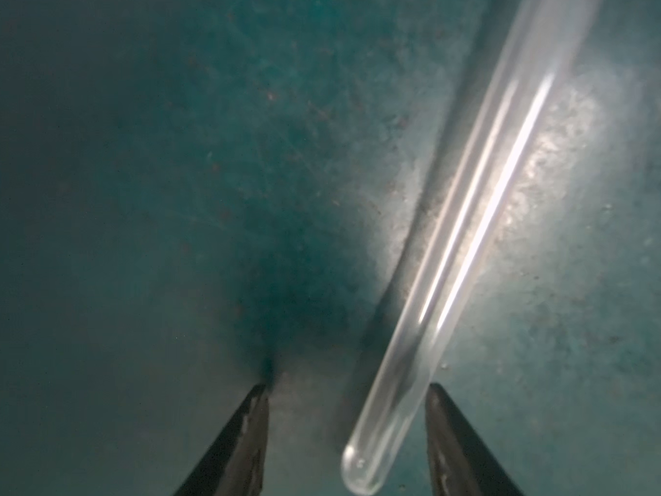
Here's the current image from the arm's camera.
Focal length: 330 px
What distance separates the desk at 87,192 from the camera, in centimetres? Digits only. 8.6
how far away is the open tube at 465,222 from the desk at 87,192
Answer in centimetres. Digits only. 10.2
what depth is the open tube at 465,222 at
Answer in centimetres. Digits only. 9.3
